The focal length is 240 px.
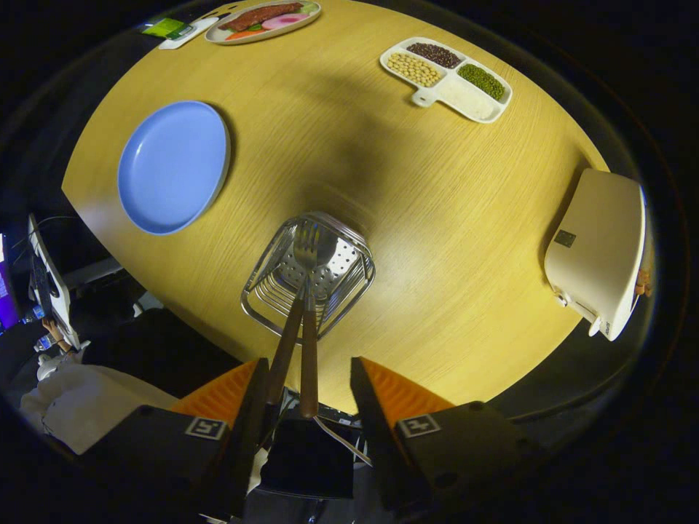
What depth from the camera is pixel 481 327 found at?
0.876ft

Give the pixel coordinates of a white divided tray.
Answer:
[445,78]

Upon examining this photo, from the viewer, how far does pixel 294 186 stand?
0.772ft

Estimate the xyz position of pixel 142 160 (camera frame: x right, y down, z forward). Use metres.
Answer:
(-0.287, -0.178, 0.214)

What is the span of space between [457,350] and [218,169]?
15.50 inches

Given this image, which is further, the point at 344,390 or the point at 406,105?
the point at 344,390

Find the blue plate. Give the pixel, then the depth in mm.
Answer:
(173, 166), 225 mm

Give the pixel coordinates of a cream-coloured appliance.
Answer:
[597,251]

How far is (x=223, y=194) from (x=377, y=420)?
0.28 m

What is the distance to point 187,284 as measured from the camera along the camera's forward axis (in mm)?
279

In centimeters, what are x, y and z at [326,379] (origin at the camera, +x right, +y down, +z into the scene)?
(-2.7, 19.4, 30.4)

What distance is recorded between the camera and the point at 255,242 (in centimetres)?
25.6

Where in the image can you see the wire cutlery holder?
(340, 260)

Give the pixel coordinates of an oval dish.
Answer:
[263,20]

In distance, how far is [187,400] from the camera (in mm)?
67

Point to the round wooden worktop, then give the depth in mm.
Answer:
(422, 204), 233 mm

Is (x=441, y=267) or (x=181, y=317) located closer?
(x=441, y=267)

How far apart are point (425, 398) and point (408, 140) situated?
253mm

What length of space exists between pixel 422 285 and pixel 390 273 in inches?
1.60

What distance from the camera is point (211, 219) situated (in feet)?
0.81

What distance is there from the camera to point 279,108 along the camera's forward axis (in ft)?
0.69

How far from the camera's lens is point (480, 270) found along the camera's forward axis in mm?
248
